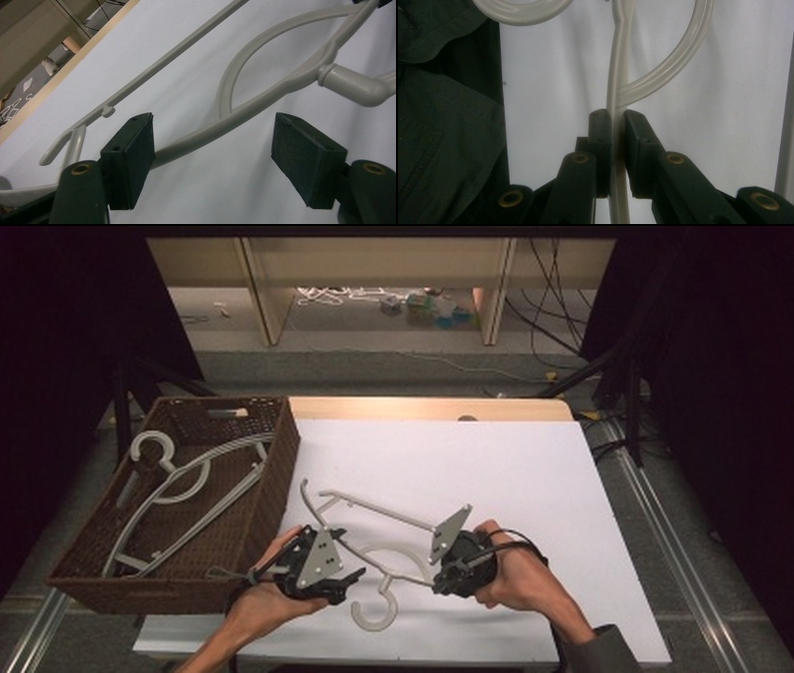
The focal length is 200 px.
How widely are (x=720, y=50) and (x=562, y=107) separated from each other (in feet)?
0.485

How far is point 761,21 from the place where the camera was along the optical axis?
0.594 ft

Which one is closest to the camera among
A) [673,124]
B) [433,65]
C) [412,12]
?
[673,124]

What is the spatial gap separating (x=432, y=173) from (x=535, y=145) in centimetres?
15.1

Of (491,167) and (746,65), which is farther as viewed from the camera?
(491,167)

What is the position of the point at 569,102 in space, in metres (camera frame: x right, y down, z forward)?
(-0.023, -0.008, 0.176)

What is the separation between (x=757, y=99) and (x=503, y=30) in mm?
233

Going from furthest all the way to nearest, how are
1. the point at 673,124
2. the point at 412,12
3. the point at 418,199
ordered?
the point at 412,12, the point at 418,199, the point at 673,124

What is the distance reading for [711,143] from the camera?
16.8 centimetres

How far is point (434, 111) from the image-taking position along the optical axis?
23.9 centimetres

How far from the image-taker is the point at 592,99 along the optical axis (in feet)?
0.578

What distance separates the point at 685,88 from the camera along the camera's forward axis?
0.575ft

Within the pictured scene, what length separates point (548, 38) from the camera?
18.5cm

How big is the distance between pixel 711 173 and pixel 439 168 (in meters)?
0.281

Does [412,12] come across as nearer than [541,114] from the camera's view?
No

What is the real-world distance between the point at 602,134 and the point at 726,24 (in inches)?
6.98

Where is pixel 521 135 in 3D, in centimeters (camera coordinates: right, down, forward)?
(-6.4, 2.0, 17.3)

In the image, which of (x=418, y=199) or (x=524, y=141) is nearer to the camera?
(x=524, y=141)

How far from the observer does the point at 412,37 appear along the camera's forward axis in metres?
0.258

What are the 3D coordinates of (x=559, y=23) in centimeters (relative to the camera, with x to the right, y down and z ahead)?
(-3.4, -8.2, 18.6)

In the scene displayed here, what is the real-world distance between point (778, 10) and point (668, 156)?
0.208 meters

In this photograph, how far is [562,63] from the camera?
18.1cm

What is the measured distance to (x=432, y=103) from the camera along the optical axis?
240 mm
